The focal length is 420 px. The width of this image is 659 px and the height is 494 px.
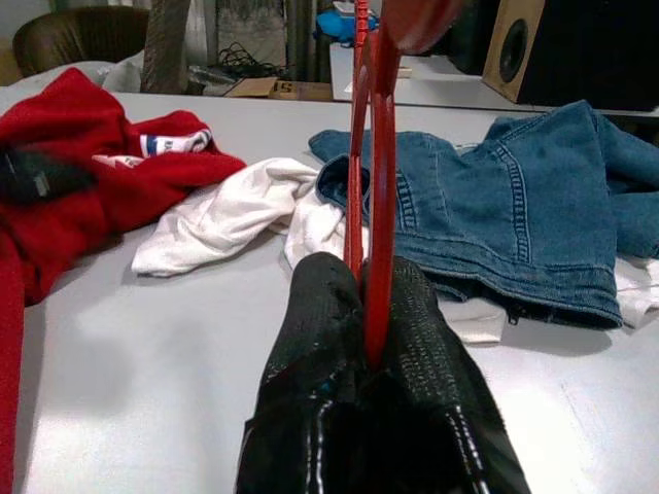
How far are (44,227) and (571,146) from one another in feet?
1.35

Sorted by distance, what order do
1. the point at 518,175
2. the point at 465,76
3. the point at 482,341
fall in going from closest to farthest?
the point at 482,341 < the point at 518,175 < the point at 465,76

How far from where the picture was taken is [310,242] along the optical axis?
1.012 feet

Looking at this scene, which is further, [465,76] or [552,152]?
[465,76]

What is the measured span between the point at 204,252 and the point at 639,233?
0.33m

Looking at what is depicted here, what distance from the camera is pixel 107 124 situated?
0.40 metres

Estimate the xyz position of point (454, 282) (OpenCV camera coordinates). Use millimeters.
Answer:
(84, 26, 277)

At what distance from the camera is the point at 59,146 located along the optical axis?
36.7cm

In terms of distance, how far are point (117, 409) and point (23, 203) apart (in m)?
0.15

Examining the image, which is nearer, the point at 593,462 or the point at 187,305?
the point at 593,462

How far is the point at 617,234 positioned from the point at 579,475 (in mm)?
204

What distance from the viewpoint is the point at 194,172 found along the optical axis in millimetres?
361

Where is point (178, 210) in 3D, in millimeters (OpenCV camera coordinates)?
(-125, -27, 357)

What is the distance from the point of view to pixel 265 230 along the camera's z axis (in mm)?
358

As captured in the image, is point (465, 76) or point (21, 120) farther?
point (465, 76)

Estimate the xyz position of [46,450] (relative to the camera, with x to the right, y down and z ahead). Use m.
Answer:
(-0.127, 0.094, 0.193)

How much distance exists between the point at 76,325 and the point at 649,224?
1.342 ft

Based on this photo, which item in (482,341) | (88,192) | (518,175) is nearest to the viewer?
(482,341)

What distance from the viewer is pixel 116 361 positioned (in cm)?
23.6

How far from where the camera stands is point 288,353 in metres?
0.06

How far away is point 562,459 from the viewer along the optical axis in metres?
0.20

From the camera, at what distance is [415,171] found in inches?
14.67

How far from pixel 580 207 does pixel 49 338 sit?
0.37 metres
